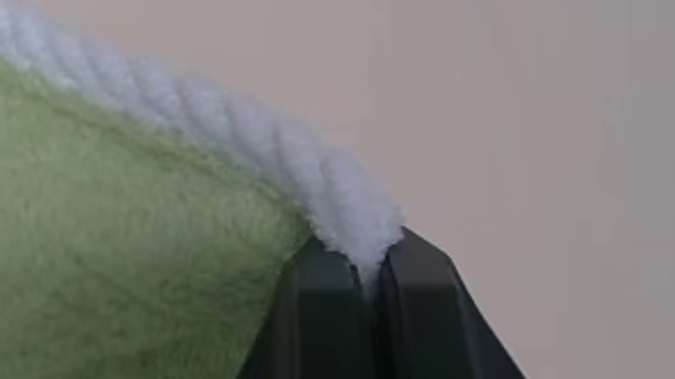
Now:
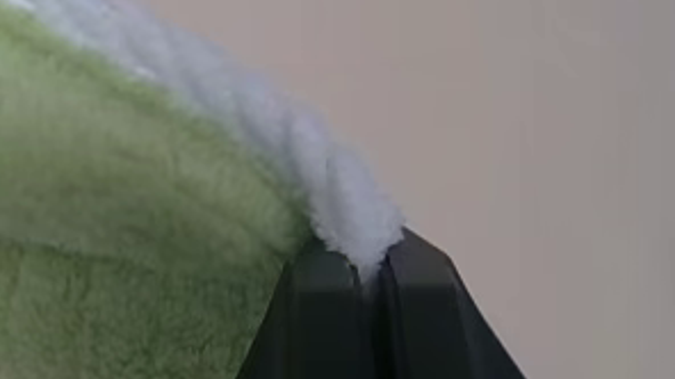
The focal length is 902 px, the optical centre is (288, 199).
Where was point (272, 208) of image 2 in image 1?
moved
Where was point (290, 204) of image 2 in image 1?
moved
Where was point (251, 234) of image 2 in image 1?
moved
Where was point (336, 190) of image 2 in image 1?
moved
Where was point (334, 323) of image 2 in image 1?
on the gripper
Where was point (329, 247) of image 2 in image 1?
on the gripper
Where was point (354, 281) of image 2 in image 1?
on the gripper
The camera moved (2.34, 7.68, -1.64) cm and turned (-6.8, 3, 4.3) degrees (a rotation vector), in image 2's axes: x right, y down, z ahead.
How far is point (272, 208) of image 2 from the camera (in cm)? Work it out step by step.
Same point in image 1: it moved, so can't triangulate
Estimated depth ≈ 13.1 cm
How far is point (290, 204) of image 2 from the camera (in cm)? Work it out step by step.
Same point in image 1: it moved, so can't triangulate
Estimated depth ≈ 13.0 cm
